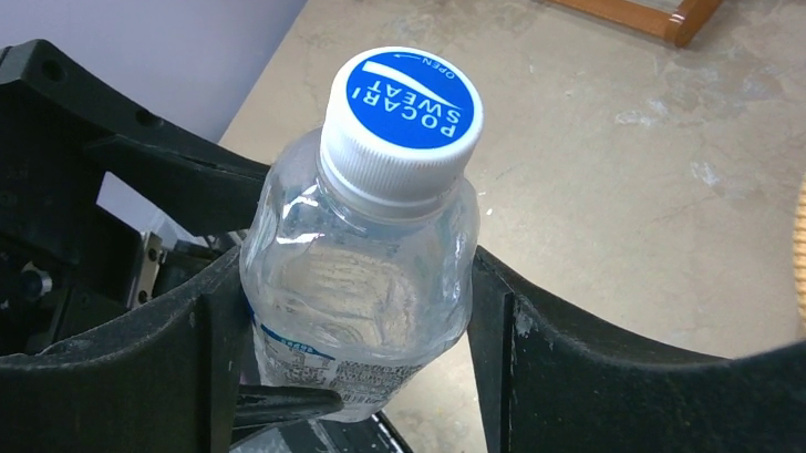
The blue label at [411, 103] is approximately 24 millimeters in width.
